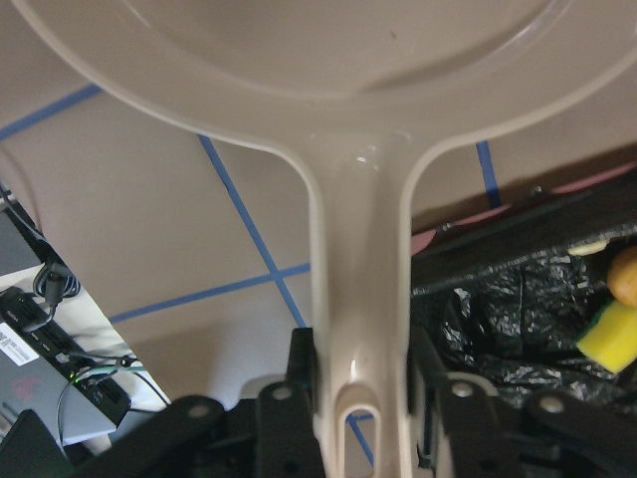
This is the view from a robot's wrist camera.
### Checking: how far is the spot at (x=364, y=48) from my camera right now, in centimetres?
18.9 centimetres.

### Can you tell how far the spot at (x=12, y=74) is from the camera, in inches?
17.1 inches.

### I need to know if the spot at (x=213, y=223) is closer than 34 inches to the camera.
Yep.

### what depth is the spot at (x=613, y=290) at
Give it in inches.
16.5 inches.

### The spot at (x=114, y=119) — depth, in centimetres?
44.4 centimetres.

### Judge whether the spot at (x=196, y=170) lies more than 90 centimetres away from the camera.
Nope.

